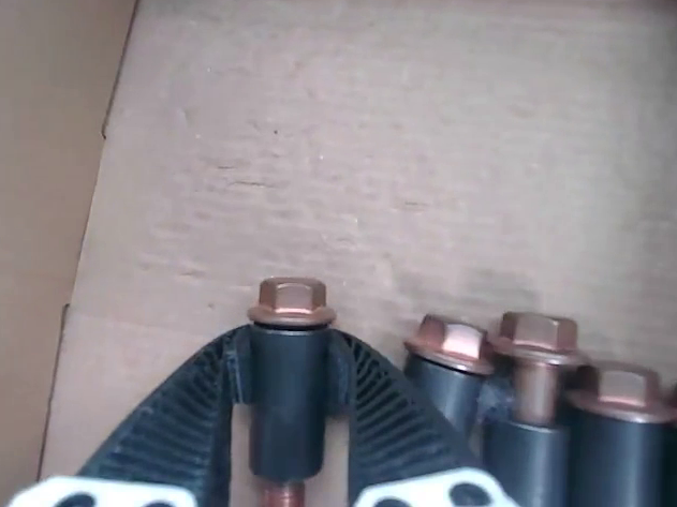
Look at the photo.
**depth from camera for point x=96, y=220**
147 millimetres.

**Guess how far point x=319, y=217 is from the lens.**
138 millimetres.

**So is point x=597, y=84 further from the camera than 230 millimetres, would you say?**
Nope.

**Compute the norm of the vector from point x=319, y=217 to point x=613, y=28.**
92 millimetres.

